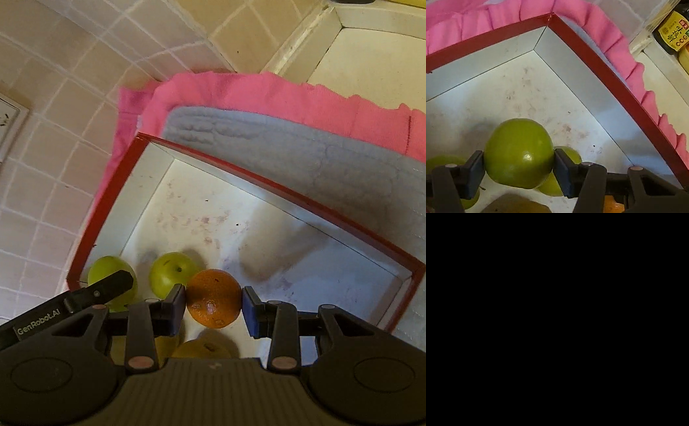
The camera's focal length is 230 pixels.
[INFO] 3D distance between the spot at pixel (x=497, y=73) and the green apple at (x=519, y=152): 15 centimeters
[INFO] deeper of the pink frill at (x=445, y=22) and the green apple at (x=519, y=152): the pink frill
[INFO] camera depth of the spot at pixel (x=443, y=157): 15 centimeters
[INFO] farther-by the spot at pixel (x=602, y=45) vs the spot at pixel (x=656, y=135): 6 centimeters
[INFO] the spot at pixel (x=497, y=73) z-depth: 25 centimeters
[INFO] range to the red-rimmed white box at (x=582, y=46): 25 centimeters
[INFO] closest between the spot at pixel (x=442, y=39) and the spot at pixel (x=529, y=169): the spot at pixel (x=529, y=169)
